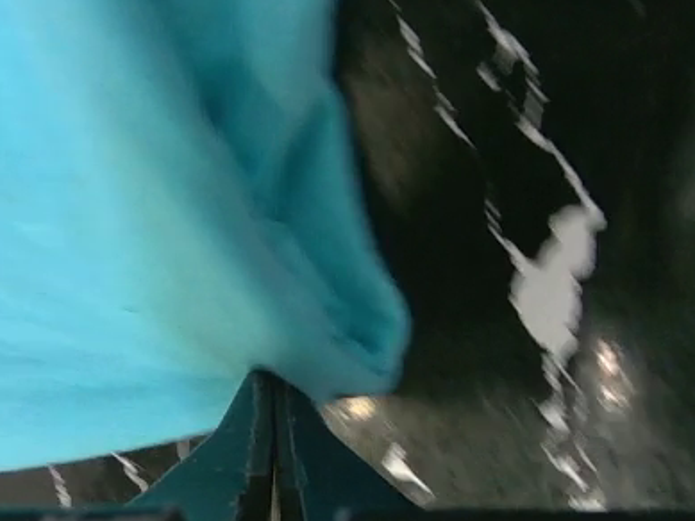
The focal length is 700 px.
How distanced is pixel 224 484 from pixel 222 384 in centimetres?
6.2

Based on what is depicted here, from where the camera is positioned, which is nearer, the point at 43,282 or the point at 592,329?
the point at 592,329

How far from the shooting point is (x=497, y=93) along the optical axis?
0.377ft

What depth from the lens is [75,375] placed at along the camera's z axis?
0.156 m

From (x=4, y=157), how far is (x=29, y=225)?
1.5 cm

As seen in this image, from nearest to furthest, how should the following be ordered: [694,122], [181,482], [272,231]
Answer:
[181,482]
[694,122]
[272,231]

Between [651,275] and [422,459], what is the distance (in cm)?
5.9

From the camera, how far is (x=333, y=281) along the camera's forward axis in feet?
0.438

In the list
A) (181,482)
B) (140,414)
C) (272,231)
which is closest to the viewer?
(181,482)

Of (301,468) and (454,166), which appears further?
(454,166)

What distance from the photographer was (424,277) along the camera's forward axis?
13.1 centimetres

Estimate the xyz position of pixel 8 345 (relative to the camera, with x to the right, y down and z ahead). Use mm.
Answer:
(-80, 20, 157)

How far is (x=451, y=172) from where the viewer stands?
0.400 feet

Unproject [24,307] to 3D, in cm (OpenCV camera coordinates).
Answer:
(-7.3, 1.1, 15.2)

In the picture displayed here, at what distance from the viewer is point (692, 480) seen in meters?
0.133

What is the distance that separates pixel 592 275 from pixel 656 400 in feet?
0.089

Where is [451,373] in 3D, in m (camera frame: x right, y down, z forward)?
(0.020, 0.022, 0.137)

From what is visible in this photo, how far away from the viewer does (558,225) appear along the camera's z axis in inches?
4.76

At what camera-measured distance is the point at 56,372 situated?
157mm

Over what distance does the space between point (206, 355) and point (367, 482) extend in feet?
0.209

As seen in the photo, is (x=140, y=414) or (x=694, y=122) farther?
(x=140, y=414)

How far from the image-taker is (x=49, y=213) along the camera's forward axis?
141 millimetres

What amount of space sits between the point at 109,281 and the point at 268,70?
5.6 cm
